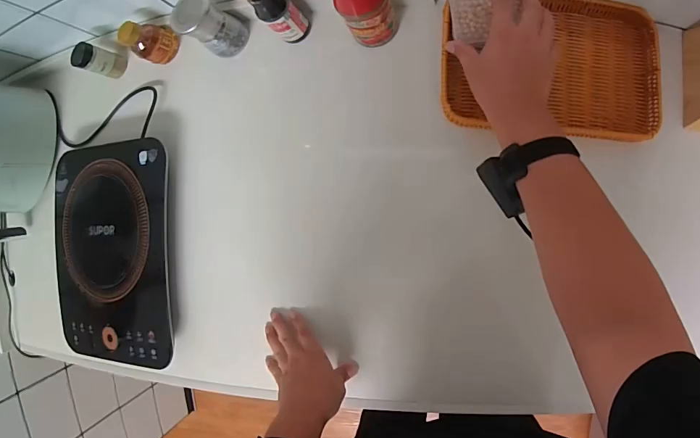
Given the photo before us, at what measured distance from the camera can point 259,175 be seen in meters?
0.66

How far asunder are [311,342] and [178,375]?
0.27m

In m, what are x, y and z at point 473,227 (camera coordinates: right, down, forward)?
(0.157, 0.011, 0.555)

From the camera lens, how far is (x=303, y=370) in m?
0.56

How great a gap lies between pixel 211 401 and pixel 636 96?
1.87 metres

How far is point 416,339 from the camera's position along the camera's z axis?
59.0 centimetres

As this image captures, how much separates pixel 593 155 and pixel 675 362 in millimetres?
372

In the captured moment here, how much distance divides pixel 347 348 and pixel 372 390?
0.236ft

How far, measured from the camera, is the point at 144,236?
0.65 metres

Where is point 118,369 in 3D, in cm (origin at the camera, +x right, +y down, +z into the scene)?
(-44.6, 24.8, 71.1)

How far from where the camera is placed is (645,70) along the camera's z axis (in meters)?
0.51

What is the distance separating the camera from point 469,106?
562 millimetres

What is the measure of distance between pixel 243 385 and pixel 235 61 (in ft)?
1.62

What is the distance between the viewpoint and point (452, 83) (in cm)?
57.3

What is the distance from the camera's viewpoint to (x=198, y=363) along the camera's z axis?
67.7 centimetres

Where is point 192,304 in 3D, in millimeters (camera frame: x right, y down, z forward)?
(-263, 128, 690)

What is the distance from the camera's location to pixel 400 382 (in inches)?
23.82
